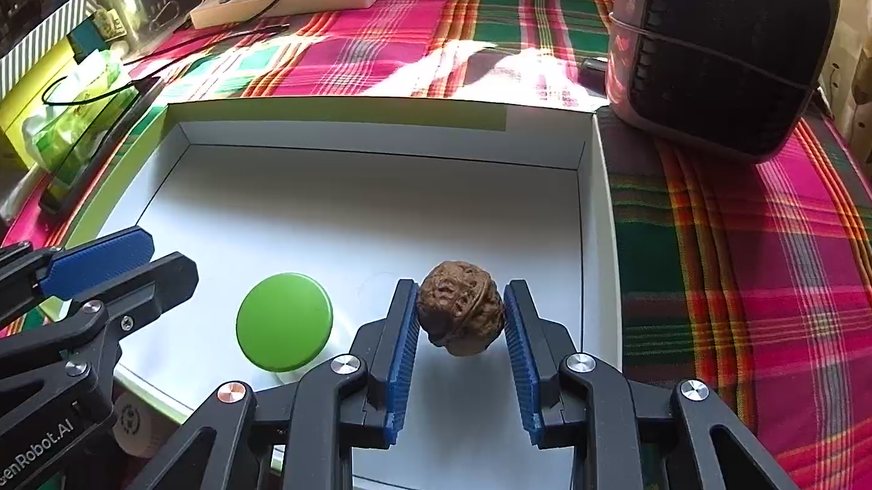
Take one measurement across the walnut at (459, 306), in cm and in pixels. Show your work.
Actual size ≈ 3.0 cm
Edges: (454, 261), (465, 356)
Size in the image = √((465 - 454)² + (356 - 261)²) = 96 px
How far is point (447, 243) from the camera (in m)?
0.15
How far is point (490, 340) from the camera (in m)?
0.11
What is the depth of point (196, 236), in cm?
15.9
